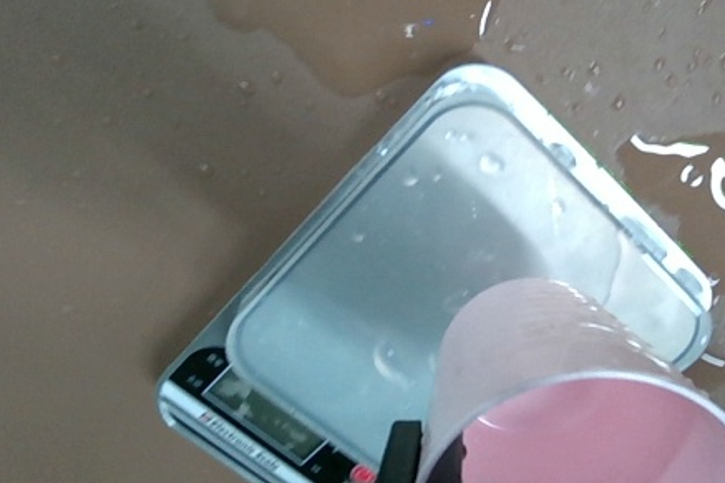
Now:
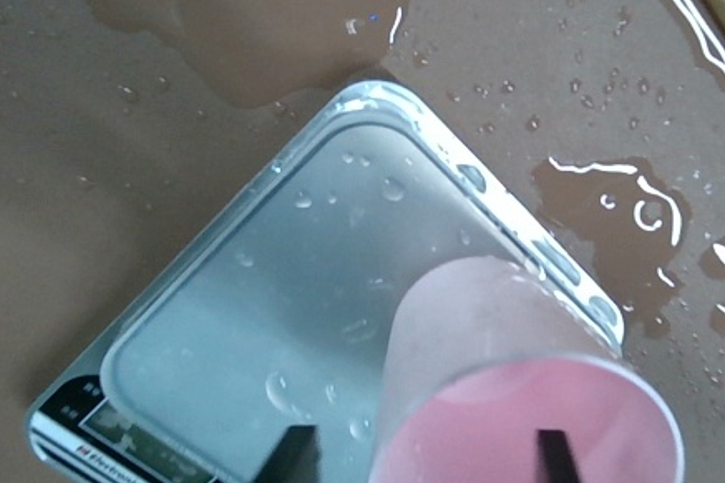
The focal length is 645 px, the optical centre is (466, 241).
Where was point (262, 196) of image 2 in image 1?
[372, 175]
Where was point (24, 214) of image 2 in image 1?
[153, 201]
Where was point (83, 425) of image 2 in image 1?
[206, 394]
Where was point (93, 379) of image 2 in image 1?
[217, 350]
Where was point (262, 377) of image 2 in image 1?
[371, 346]
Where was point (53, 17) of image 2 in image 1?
[181, 21]
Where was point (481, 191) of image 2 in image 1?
[573, 167]
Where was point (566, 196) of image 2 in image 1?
[650, 172]
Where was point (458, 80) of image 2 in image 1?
[547, 63]
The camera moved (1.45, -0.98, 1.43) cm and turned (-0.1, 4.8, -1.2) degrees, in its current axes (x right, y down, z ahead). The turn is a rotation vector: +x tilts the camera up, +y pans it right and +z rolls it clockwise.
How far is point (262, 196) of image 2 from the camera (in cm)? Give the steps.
In image 1: (372, 175)
Lens distortion: small
Corrected for the turn = (372, 175) rotated by (0.1, -4.8, 1.2) degrees = (317, 170)
Parallax in x = 317 - 262 = 55 px
Pixels from centre = 317 - 466 = -149 px
Depth = (focal length * move right - pixels from centre * move ahead) / parallax = (645 * 1.45 - (-149) * 1.43) / 55 = (935.25 - (-213.07)) / 55 = 1148.32 / 55 = 20.9 cm
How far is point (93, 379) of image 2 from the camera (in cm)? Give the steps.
In image 1: (217, 350)
Lens distortion: small
Corrected for the turn = (217, 350) rotated by (0.1, -4.8, 1.2) degrees = (150, 347)
Parallax in x = 150 - 93 = 57 px
Pixels from centre = 150 - 466 = -316 px
Depth = (focal length * move right - pixels from centre * move ahead) / parallax = (645 * 1.45 - (-316) * 1.43) / 57 = (935.25 - (-451.88)) / 57 = 1387.13 / 57 = 24.3 cm
